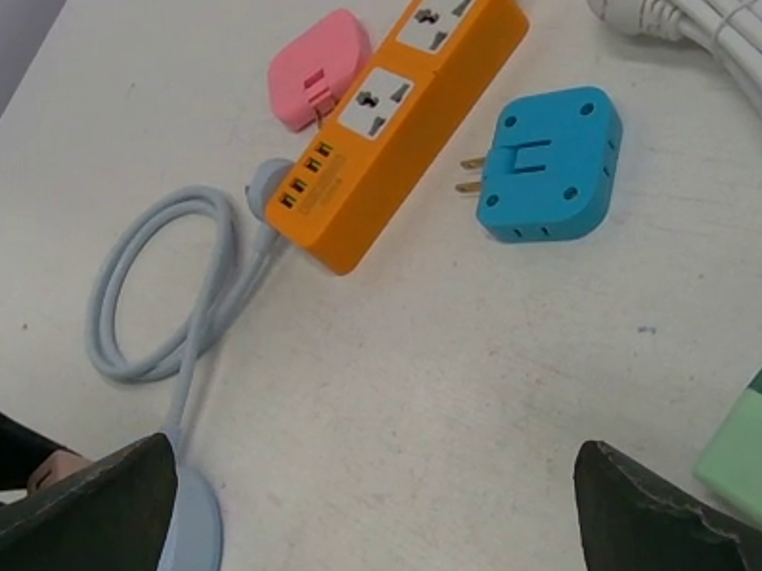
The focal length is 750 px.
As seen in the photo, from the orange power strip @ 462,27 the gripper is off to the left.
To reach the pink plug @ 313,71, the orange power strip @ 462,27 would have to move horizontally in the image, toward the left.
